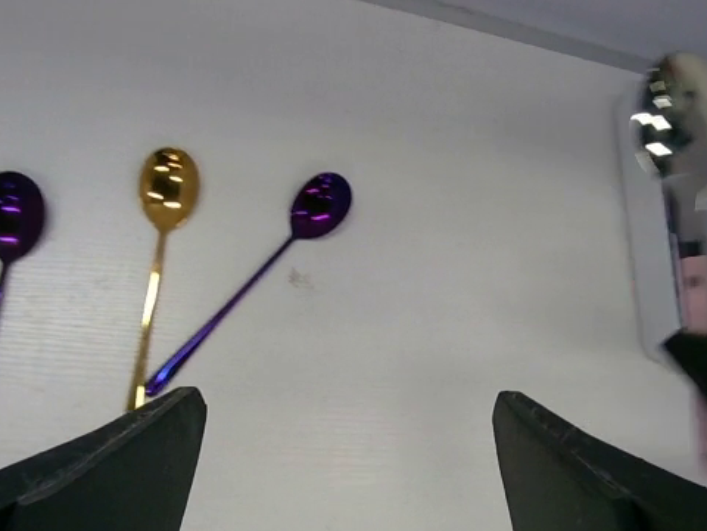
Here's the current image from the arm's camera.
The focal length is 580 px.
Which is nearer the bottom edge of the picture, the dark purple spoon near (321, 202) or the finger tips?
the finger tips
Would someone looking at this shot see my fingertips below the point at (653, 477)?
no
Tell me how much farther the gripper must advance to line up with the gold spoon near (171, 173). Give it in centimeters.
24.7 centimeters
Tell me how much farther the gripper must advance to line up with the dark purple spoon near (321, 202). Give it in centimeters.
26.1 centimeters
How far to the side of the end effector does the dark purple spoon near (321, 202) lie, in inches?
left 1.2 inches
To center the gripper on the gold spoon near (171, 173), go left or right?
left
